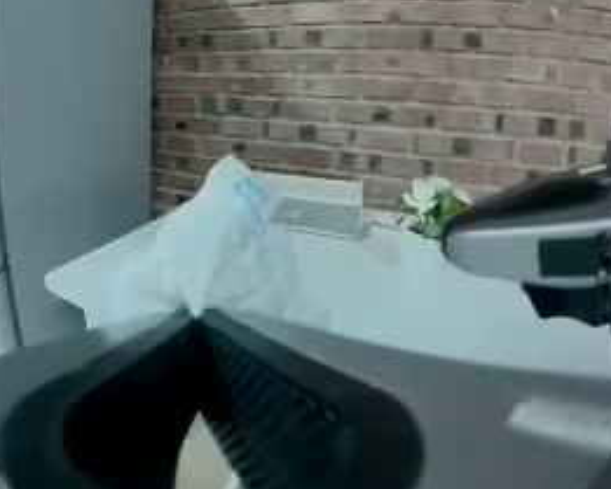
Question: If you measured from the camera, would the spot at (225, 242) or the spot at (347, 45) be closer?
Answer: The spot at (225, 242)

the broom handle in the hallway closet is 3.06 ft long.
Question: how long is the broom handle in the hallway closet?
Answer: the broom handle is 3.06 ft long.

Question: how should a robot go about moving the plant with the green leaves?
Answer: grip it gently from low down and keep it upright so the petals and leaves don't get crushed.

Question: Report the depth value at the spot at (389, 256). [centimetres]
Answer: 65 centimetres

Question: If I'm looking through this camera, how far away is the spot at (392, 204) (centimetres)?
Answer: 87 centimetres

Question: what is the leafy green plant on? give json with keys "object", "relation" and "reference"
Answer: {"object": "plant", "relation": "on", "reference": "white table"}

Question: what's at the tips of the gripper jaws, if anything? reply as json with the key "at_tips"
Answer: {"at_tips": "a crumpled, thin white thing with a light blue patch"}

